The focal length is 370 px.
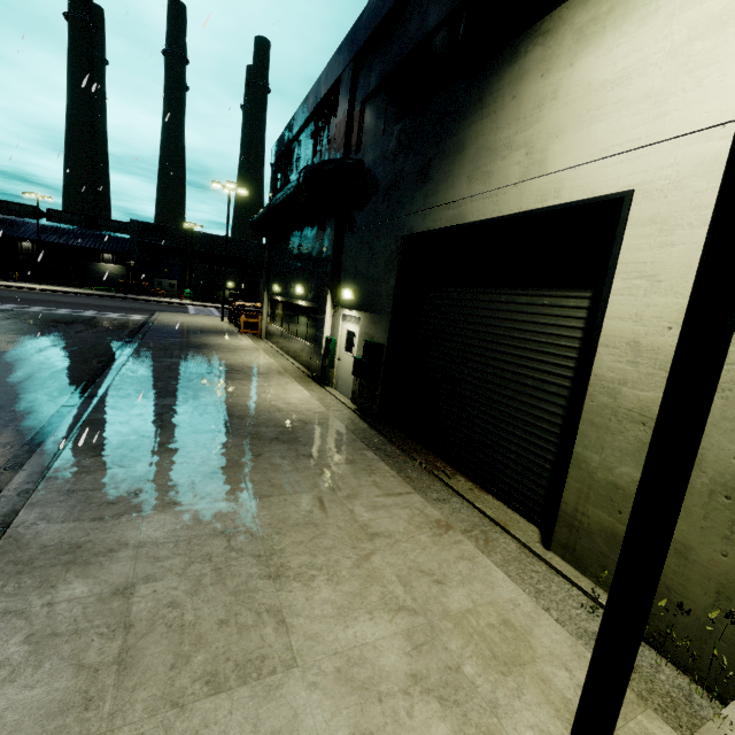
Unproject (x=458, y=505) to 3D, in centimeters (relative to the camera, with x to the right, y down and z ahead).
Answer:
(147, 222, 590)

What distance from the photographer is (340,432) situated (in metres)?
8.06

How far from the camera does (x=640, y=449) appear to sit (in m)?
4.00

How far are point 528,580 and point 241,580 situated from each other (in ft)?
10.8

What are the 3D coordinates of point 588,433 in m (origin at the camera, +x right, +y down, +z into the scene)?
(2.71, 0.81, 4.51)

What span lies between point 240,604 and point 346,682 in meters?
1.18

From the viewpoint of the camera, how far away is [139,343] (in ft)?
49.9

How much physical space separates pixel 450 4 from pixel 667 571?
992 centimetres

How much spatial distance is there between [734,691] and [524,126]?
6.86 meters

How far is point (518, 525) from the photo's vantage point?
214 inches

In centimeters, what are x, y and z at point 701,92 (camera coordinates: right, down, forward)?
(329, -271, 363)

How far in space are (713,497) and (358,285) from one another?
28.8 feet

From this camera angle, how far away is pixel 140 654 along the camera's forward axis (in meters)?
2.83

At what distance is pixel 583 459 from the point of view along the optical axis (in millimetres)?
4547

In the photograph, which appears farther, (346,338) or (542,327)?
(346,338)

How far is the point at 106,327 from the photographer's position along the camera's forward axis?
19.9m

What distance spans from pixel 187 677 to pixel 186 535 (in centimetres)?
170

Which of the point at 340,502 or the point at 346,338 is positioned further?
the point at 346,338

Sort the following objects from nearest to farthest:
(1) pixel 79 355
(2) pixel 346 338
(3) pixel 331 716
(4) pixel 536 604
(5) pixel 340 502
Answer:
(3) pixel 331 716
(4) pixel 536 604
(5) pixel 340 502
(2) pixel 346 338
(1) pixel 79 355

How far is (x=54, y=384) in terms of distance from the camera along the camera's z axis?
9656 mm

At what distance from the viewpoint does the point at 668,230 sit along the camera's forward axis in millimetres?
3828

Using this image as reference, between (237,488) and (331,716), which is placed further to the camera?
(237,488)

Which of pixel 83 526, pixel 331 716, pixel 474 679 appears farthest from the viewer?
pixel 83 526
